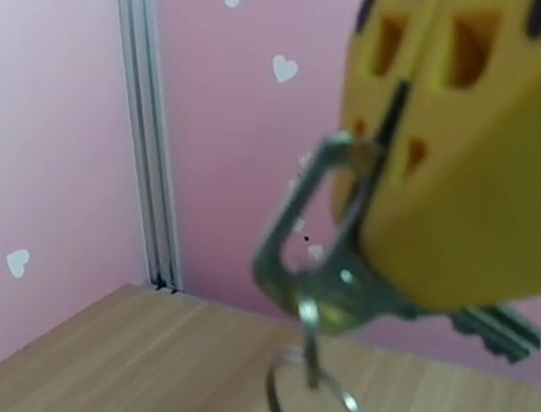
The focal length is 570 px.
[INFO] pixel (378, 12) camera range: 8.2 centimeters.
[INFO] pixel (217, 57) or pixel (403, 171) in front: Pixel (403, 171).
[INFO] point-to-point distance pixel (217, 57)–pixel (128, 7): 15.5 centimeters.
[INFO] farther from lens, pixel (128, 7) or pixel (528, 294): Pixel (128, 7).
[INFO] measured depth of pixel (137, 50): 77.5 centimeters.
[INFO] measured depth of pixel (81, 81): 71.7 centimeters.
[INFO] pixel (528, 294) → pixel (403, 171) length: 2.2 centimeters.
